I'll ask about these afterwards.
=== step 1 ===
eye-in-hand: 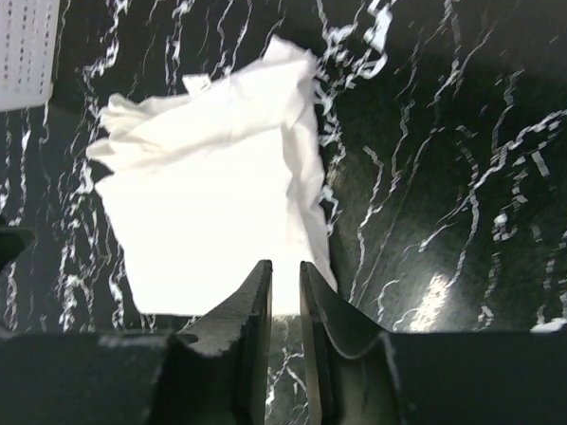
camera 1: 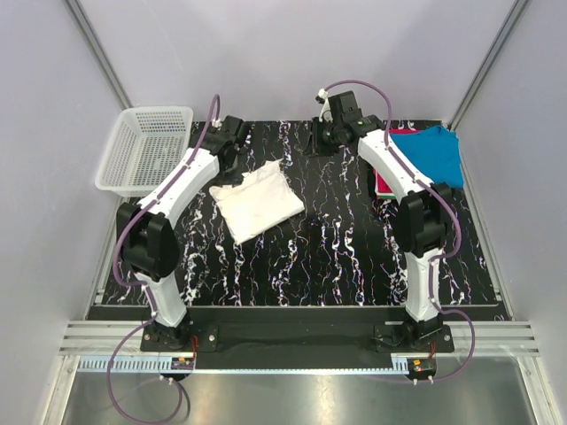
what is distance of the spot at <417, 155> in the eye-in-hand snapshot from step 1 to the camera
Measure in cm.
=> The camera sees the spot at <417, 155> in the eye-in-hand snapshot from step 1 at a depth of 28.1 centimetres.
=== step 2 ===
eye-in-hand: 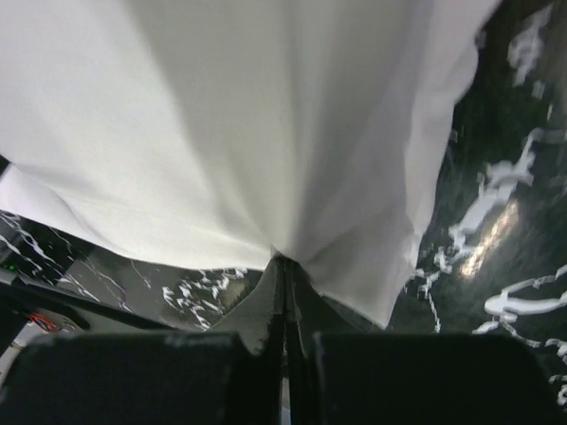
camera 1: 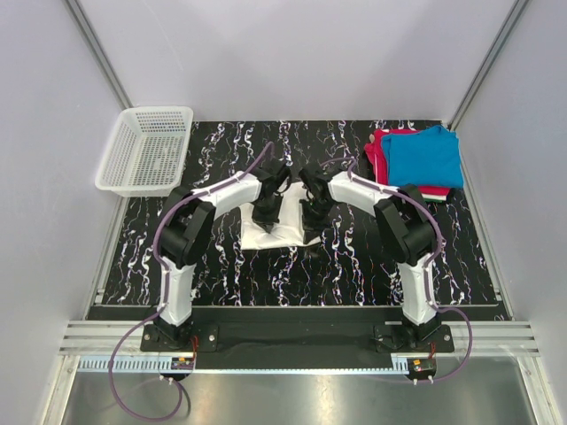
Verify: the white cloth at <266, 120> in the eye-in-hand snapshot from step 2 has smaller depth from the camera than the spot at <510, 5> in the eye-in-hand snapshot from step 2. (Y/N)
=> N.
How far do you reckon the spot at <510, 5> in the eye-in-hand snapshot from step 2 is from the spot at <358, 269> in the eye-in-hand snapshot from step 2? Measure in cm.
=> The vector from the spot at <510, 5> in the eye-in-hand snapshot from step 2 to the spot at <358, 269> in the eye-in-hand snapshot from step 2 has a length of 9.6 centimetres.
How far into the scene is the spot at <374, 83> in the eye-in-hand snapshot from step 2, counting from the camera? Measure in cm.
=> In camera coordinates, the spot at <374, 83> in the eye-in-hand snapshot from step 2 has a depth of 9.0 centimetres.
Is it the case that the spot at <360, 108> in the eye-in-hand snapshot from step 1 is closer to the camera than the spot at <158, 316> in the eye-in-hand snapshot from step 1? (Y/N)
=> Y.
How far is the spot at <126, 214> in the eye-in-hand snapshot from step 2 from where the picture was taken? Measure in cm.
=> From the lens, the spot at <126, 214> in the eye-in-hand snapshot from step 2 is about 16.7 centimetres away.
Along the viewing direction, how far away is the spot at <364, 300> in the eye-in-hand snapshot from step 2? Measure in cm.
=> The camera is separated from the spot at <364, 300> in the eye-in-hand snapshot from step 2 by 15.5 centimetres.
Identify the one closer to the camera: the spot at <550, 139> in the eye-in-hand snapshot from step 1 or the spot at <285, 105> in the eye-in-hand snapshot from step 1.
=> Measured from the camera, the closer of the spot at <550, 139> in the eye-in-hand snapshot from step 1 and the spot at <285, 105> in the eye-in-hand snapshot from step 1 is the spot at <550, 139> in the eye-in-hand snapshot from step 1.
